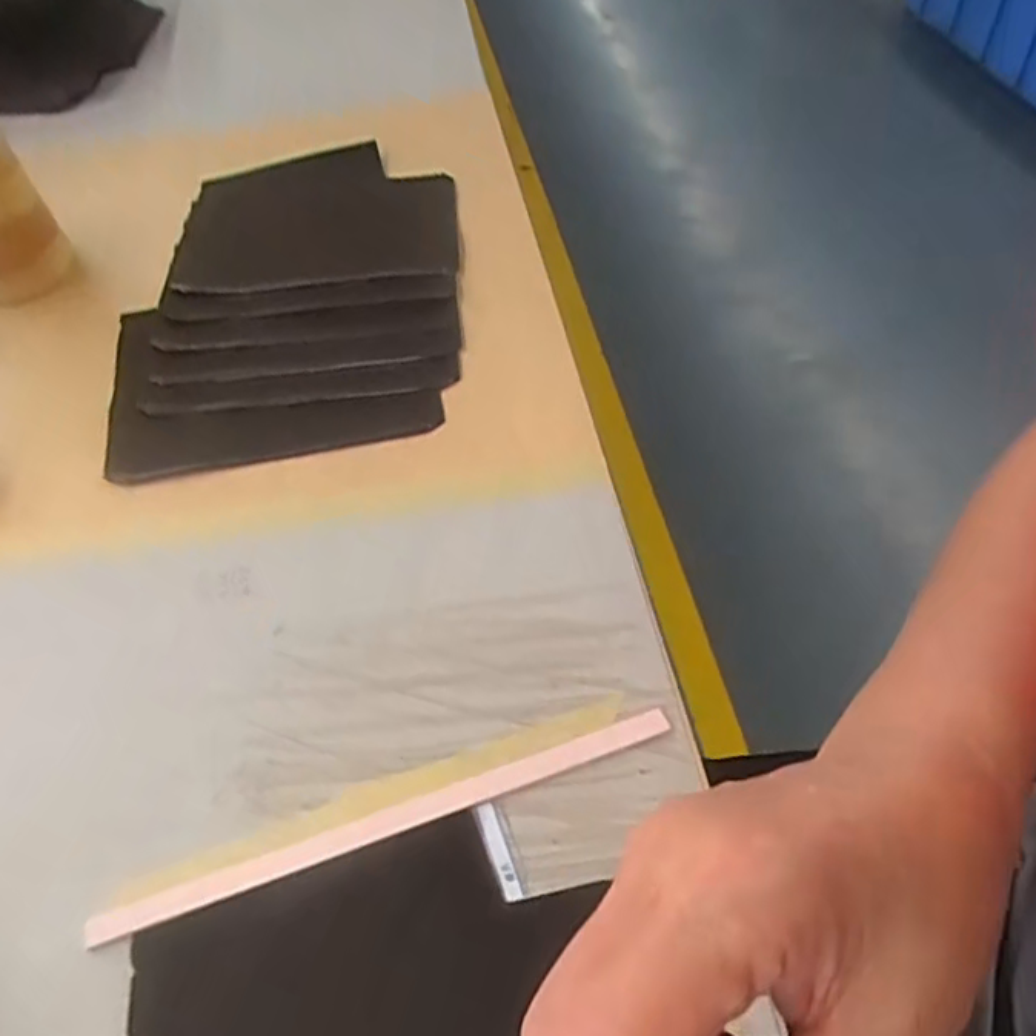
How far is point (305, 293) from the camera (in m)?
0.493
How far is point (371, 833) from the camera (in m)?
0.312
